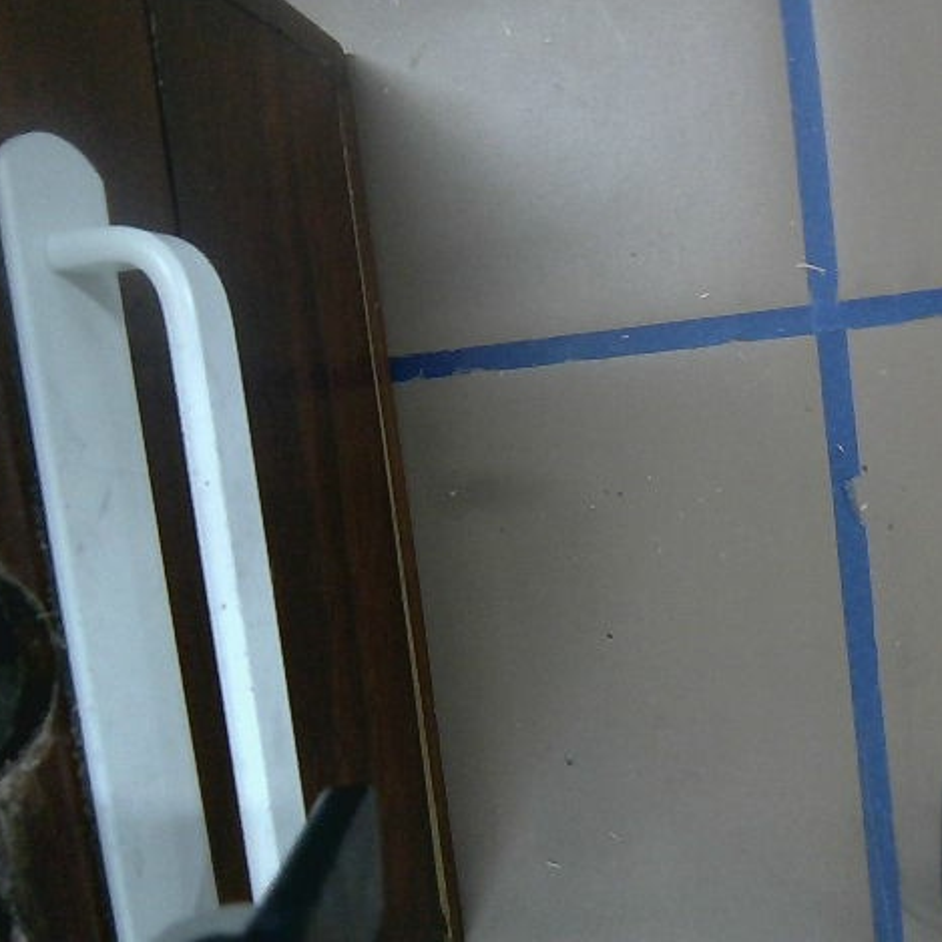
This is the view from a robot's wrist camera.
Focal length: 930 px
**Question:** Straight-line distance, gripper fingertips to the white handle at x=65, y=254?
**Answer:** 6.2 inches in a straight line.

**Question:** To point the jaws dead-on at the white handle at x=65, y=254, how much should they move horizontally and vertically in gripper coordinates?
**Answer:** It's 4.6 inches to the left and 3.8 inches up in the gripper's frame.

